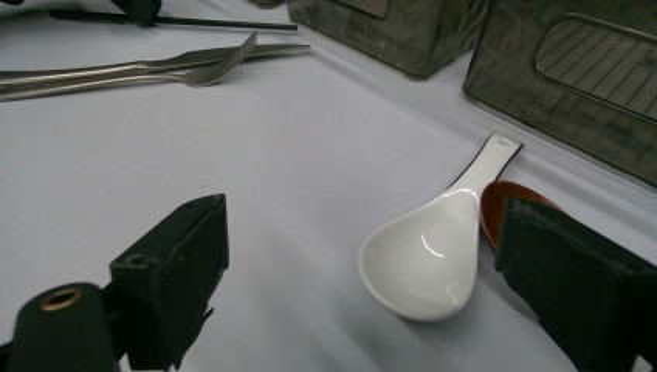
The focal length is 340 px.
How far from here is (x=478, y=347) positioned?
4.75 inches

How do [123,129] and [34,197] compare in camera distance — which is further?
[123,129]

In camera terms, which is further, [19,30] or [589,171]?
[19,30]

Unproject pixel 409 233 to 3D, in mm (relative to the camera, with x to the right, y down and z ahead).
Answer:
(34, 20, 142)

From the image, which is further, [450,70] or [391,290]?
[450,70]

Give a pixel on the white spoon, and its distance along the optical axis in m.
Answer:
(433, 251), 0.138 m

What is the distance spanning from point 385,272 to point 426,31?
6.16 inches

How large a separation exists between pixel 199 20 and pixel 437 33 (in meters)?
0.209

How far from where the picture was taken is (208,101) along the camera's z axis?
8.83 inches

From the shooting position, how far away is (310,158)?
0.186m

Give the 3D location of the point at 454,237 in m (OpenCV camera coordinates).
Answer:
(0.052, 0.021, 0.139)

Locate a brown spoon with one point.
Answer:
[499, 202]

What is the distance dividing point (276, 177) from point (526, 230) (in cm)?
12.3

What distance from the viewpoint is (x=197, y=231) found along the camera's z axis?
0.230 feet

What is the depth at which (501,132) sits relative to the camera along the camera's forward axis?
0.641 ft

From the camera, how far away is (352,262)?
0.144 metres

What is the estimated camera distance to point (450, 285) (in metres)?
0.123

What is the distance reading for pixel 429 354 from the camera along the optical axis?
11.9 cm

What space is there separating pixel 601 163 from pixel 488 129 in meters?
0.058
